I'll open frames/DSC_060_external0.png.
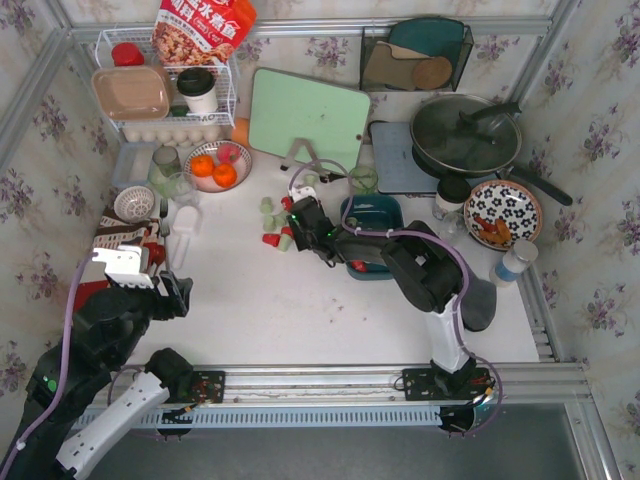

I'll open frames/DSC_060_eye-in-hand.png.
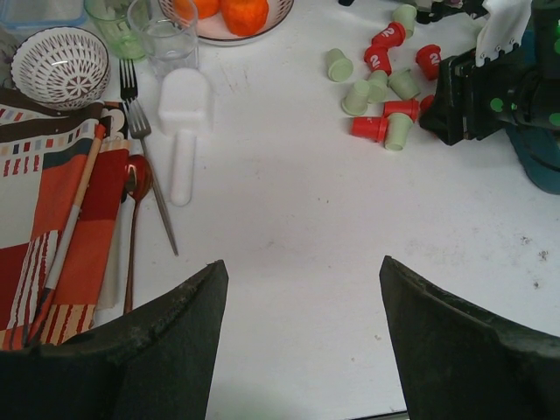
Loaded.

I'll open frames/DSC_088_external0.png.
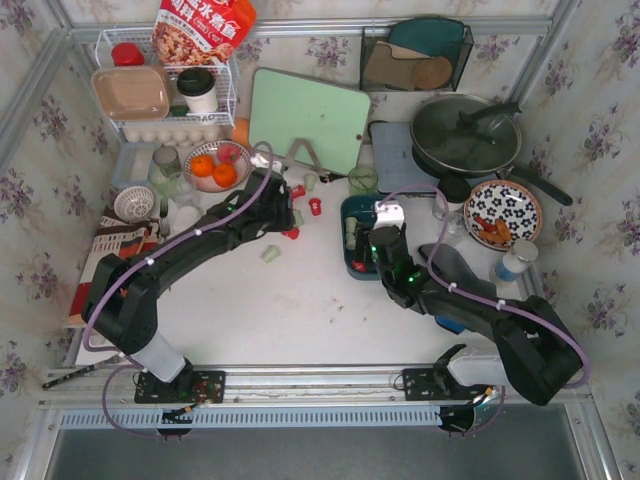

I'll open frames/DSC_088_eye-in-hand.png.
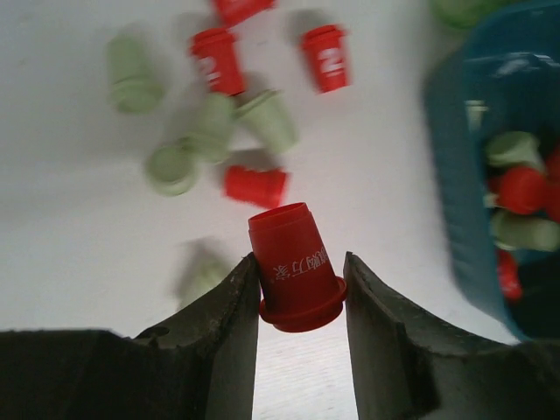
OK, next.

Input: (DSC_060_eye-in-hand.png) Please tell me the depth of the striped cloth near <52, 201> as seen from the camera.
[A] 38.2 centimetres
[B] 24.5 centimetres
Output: A
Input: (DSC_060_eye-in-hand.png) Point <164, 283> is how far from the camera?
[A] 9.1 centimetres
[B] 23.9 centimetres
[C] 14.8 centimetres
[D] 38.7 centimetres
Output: D
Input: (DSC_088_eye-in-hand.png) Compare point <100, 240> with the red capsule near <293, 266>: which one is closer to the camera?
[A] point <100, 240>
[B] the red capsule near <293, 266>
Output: B
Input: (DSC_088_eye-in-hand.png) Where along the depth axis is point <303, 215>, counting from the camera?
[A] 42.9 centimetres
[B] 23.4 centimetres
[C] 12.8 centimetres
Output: C
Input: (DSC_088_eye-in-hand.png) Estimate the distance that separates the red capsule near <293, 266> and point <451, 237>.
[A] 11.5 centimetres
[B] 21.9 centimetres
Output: B
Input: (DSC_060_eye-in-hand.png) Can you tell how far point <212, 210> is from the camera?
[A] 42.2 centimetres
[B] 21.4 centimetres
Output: A
